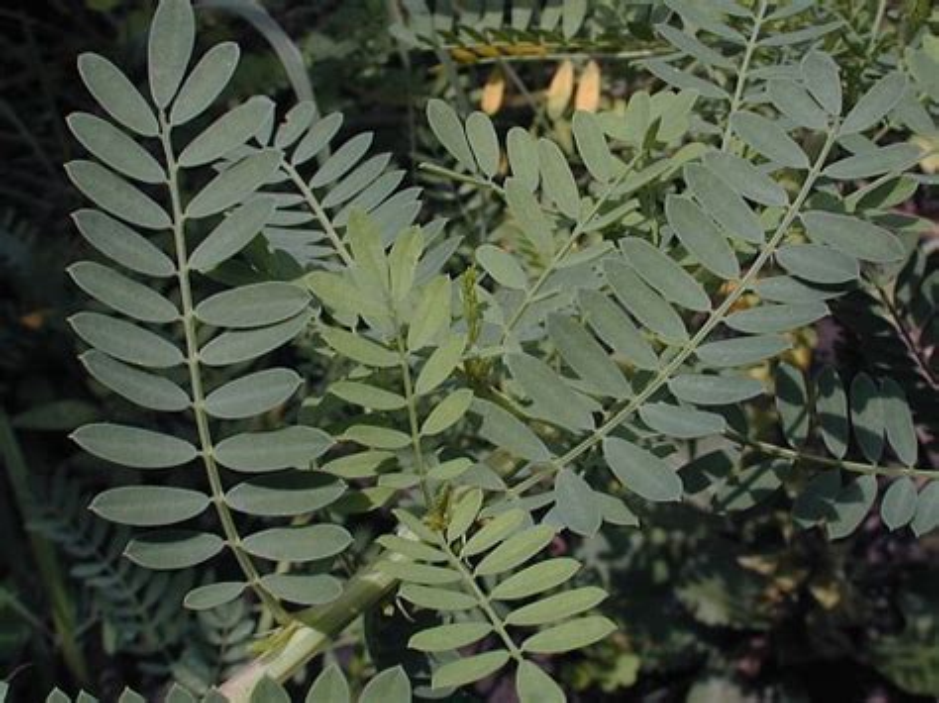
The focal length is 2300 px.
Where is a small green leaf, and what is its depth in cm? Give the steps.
Pixel: (149, 505)
Endpoints: (90, 505), (208, 502)
Apparent span = √((208 - 90)² + (505 - 502)²) = 118 px
Actual span ≈ 3.0 cm
Depth = focal length · actual span / apparent span = 2300 · 3.0 / 118 = 58.5 cm
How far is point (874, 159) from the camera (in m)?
0.610
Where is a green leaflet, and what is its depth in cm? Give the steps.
Pixel: (133, 446)
Endpoints: (72, 434), (195, 456)
Apparent span = √((195 - 72)² + (456 - 434)²) = 125 px
Actual span ≈ 3.2 cm
Depth = focal length · actual span / apparent span = 2300 · 3.2 / 125 = 58.9 cm
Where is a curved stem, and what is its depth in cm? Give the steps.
Pixel: (197, 383)
Endpoints: (161, 113), (280, 620)
Apparent span = √((280 - 161)² + (620 - 113)²) = 521 px
Actual span ≈ 13.3 cm
Depth = focal length · actual span / apparent span = 2300 · 13.3 / 521 = 58.7 cm
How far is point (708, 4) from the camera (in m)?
0.680
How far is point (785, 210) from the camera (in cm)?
62.2
